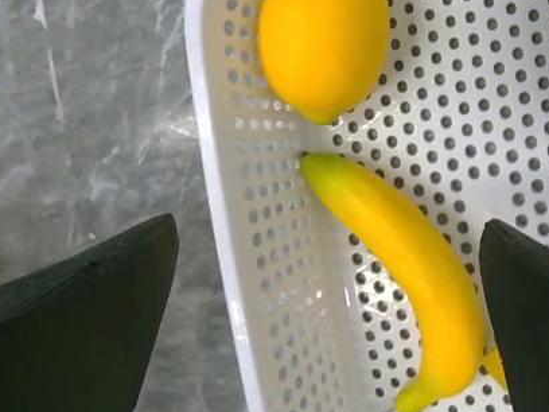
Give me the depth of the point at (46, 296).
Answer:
9.6 cm
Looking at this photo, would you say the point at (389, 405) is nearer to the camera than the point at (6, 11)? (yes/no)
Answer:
Yes
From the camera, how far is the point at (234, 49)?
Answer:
26.1 cm
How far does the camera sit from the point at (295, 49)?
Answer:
24.6 cm
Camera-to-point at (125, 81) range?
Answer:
36.5 cm
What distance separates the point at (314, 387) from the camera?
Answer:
30.0 cm
